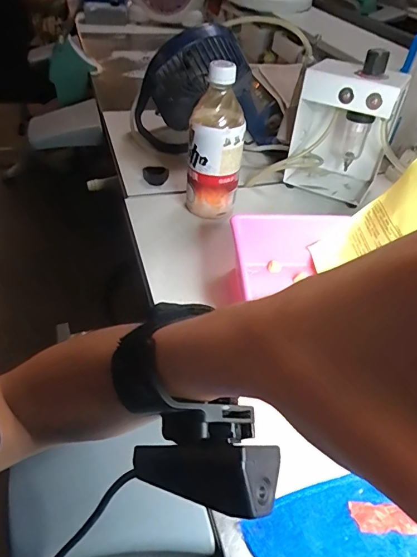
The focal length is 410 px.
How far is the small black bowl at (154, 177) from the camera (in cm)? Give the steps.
Edge pixels: (142, 175), (169, 175)
Real size ≈ 4.1 cm
Apparent size = 169 - 142 = 27 px
Distance = focal length * real size / apparent size = 410 * 4.1 / 27 = 62.3 cm
